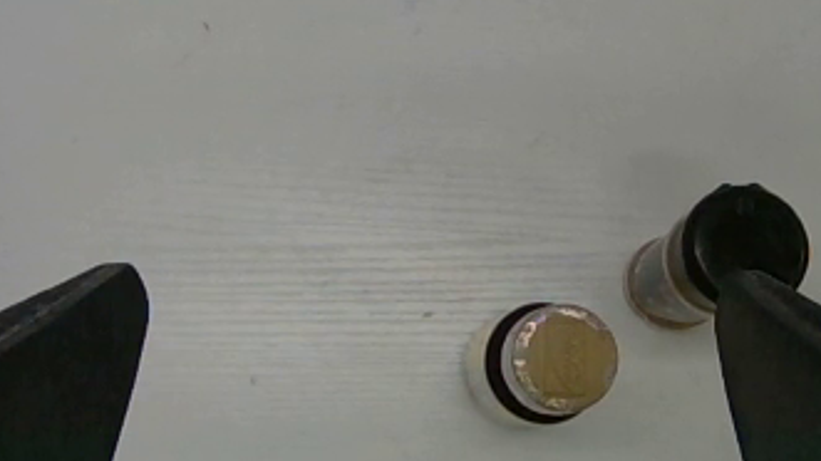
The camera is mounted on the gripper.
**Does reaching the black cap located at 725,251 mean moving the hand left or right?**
Right, no doubt.

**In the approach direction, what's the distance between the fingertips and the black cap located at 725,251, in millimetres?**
Roughly 93 mm.

